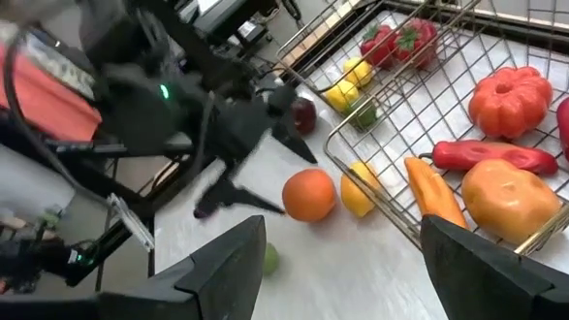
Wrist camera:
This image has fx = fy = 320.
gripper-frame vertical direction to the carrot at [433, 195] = down
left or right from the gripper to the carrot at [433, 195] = right
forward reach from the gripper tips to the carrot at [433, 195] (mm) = 219
